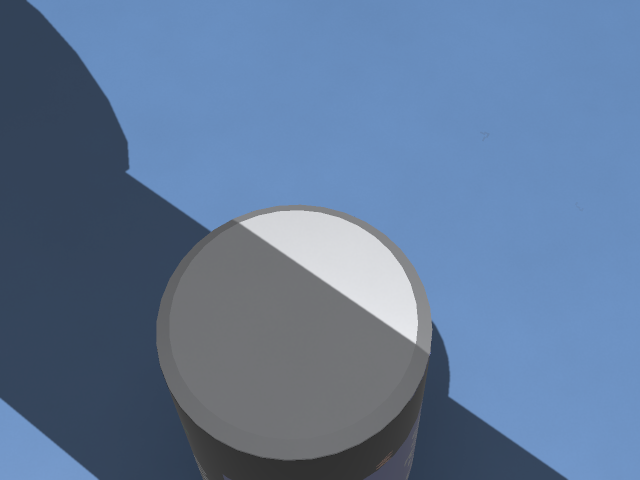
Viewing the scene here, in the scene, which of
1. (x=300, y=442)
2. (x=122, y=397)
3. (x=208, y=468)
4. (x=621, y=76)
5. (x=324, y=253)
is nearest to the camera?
(x=300, y=442)

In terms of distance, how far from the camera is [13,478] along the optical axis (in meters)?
0.41

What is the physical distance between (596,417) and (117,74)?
23.2cm

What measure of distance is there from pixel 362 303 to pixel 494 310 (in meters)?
0.13

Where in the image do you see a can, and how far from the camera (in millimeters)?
[297,348], 313 millimeters

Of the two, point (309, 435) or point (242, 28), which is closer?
point (309, 435)

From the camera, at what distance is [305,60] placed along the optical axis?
0.49m

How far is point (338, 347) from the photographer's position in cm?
31.2

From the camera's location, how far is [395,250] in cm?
32.7

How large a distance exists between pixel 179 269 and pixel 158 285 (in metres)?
0.12

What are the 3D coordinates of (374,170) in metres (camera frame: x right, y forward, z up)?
(0.021, 0.465, 0.027)

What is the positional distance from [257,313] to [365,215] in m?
0.14

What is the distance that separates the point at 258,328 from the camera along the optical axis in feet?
1.03

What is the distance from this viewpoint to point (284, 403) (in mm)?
306

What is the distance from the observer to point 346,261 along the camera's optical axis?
324 mm

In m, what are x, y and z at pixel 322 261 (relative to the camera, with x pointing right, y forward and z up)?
(0.001, 0.324, -0.006)

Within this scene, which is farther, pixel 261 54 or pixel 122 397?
pixel 261 54

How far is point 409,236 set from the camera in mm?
451
